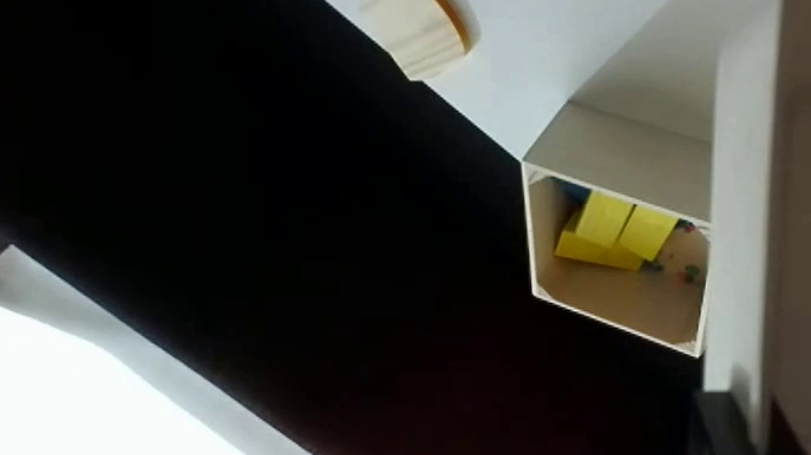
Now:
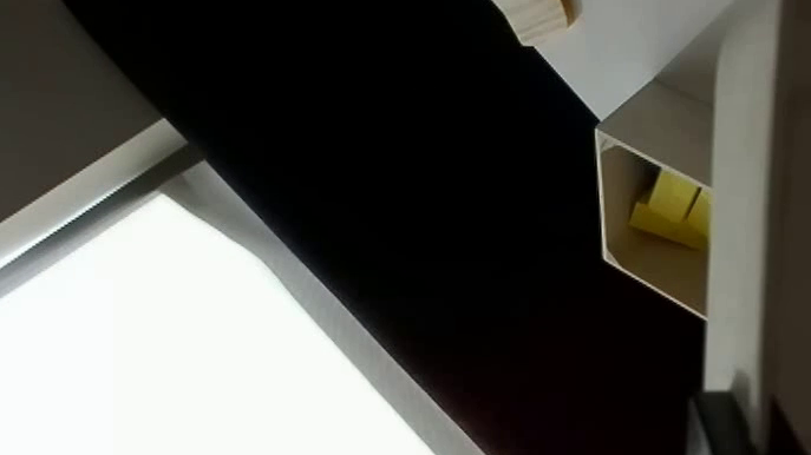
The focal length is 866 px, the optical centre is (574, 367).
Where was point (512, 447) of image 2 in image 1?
out of view
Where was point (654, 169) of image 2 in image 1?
[582, 194]
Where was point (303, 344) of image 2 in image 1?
[168, 431]
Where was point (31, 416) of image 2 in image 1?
out of view
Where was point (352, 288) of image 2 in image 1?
[215, 360]
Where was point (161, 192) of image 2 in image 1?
out of view
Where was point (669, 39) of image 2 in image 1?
[584, 58]
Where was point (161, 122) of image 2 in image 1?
out of view
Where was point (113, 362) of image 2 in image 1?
out of view
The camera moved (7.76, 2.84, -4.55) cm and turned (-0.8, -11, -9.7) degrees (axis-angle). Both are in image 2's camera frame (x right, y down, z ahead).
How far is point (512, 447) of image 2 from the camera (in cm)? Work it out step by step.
In image 1: out of view, so can't triangulate
Estimated depth ≈ 115.9 cm
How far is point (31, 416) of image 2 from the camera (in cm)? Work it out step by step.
In image 1: out of view, so can't triangulate
Estimated depth ≈ 105.3 cm
